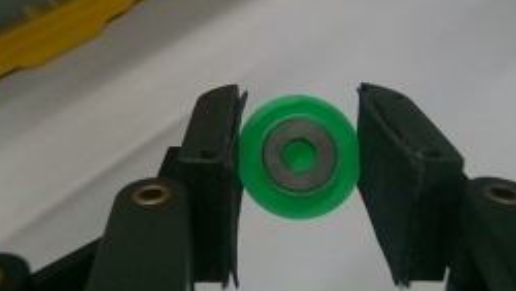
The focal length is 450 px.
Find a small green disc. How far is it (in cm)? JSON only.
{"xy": [298, 205], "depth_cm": 8.9}
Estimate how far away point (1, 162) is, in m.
0.249
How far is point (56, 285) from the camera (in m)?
0.065
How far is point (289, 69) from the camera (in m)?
0.289
